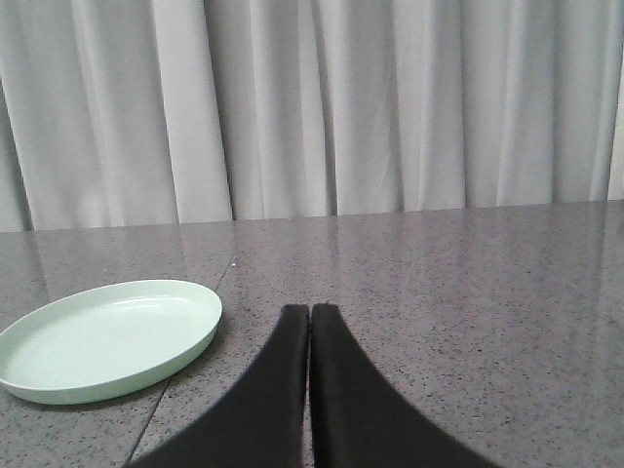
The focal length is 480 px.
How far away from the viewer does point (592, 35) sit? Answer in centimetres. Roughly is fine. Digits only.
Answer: 72
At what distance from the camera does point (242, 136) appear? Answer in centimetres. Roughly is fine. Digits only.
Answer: 77
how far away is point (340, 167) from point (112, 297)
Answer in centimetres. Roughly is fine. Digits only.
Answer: 41
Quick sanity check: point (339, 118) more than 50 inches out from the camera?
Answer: no
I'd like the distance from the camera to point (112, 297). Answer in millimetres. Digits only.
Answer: 499
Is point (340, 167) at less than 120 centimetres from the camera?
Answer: yes
